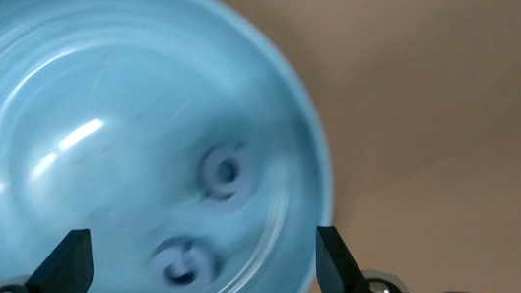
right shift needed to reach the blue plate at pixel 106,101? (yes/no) No.
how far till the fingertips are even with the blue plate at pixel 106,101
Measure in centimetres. 3.0
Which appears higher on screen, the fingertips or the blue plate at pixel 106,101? The blue plate at pixel 106,101.
